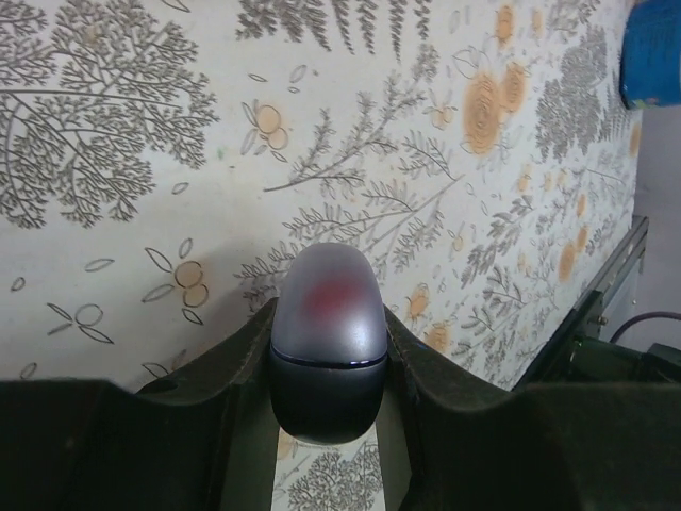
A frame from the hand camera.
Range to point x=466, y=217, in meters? ~0.254 m
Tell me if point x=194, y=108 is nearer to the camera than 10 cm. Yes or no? no
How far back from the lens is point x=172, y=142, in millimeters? ~127 mm
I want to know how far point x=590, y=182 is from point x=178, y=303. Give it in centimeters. ~41.4 cm
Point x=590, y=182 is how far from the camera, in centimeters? ~40.4 cm
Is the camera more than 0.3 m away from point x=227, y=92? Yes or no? no
